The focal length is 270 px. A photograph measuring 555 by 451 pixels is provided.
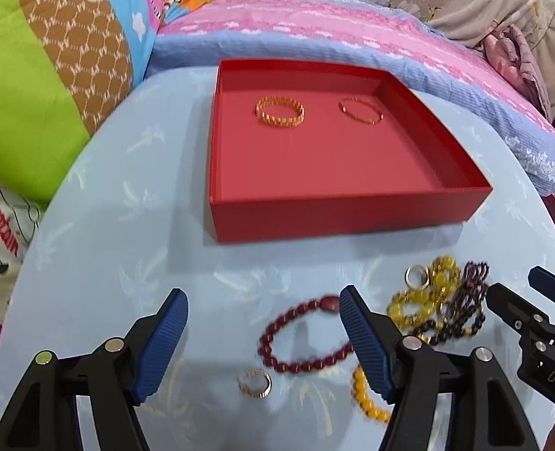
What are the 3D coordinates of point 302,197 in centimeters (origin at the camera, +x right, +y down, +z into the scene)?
(1.5, -1.7, 15.7)

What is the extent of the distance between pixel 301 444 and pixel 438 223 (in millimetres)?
207

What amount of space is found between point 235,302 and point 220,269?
0.026 m

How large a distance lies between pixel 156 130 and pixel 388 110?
12.08 inches

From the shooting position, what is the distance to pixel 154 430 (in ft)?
0.370

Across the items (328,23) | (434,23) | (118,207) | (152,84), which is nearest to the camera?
(118,207)

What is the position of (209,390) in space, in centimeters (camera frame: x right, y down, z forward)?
(-3.9, 9.9, 13.4)

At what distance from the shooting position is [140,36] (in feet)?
1.046

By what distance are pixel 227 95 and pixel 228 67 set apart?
38 millimetres

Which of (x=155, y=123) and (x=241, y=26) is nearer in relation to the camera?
(x=155, y=123)

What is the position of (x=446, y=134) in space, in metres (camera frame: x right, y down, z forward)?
(0.183, -0.095, 0.234)

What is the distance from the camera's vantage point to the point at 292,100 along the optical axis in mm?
302

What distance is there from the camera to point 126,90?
32.1 cm

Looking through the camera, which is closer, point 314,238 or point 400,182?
point 314,238

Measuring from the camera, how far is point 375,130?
0.297m

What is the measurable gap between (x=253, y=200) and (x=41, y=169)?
0.239m

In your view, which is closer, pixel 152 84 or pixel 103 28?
pixel 103 28

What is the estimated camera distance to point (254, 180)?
229 mm

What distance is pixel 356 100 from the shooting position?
334mm

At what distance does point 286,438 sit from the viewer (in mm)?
121

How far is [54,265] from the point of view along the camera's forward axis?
161 mm

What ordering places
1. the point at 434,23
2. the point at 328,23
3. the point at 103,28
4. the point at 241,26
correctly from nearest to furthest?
the point at 103,28 → the point at 241,26 → the point at 328,23 → the point at 434,23

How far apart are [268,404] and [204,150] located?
0.224 metres
